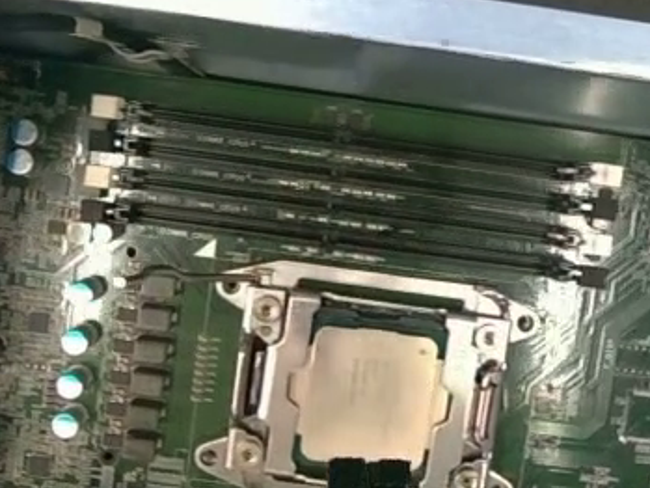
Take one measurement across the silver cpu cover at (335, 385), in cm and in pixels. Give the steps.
Physical span ~ 8.1 cm
Edges: (238, 375), (497, 402)
Apparent span = sqrt((497 - 238)**2 + (402 - 375)**2) = 260 px
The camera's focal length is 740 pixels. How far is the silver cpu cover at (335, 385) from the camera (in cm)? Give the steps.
Distance = focal length * physical span / apparent span = 740 * 8.1 / 260 = 23.1 cm
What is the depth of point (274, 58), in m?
0.21
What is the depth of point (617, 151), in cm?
23.3
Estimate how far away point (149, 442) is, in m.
0.23
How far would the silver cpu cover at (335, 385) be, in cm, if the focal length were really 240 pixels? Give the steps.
Distance = focal length * physical span / apparent span = 240 * 8.1 / 260 = 7.5 cm
